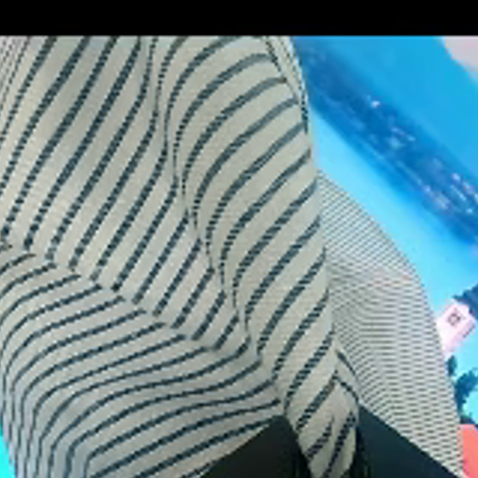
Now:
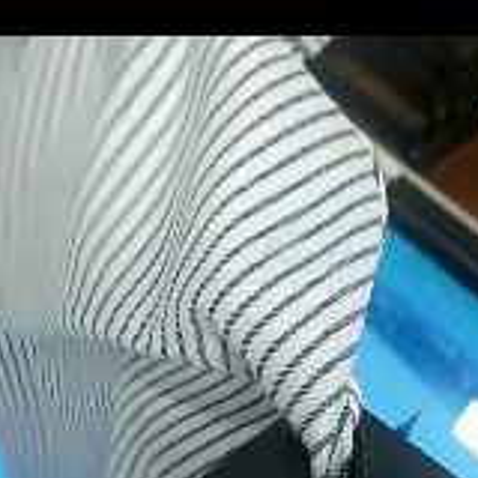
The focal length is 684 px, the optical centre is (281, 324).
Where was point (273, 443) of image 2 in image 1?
on the gripper
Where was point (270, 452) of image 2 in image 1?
on the gripper
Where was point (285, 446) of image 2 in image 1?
on the gripper
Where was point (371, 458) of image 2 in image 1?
on the gripper
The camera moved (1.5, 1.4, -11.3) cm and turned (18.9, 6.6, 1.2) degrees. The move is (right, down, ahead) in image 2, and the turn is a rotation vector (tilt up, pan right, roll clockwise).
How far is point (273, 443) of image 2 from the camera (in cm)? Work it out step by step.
Match in image 1: it moves with the camera, so can't triangulate
Estimated depth ≈ 13.9 cm
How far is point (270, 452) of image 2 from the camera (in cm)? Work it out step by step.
Match in image 1: it moves with the camera, so can't triangulate
Estimated depth ≈ 13.4 cm
